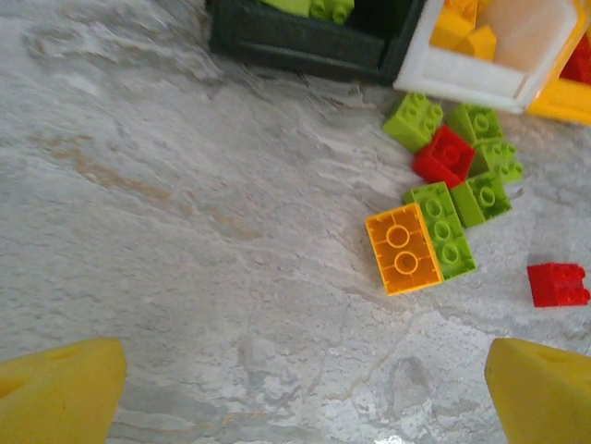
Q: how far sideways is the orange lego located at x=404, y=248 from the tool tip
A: Around 6.0 centimeters to the right.
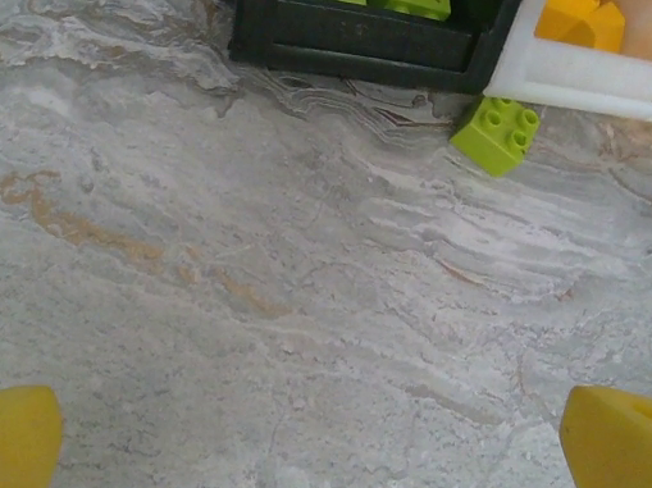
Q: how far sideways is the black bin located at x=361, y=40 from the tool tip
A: Around 2.1 centimeters to the right.
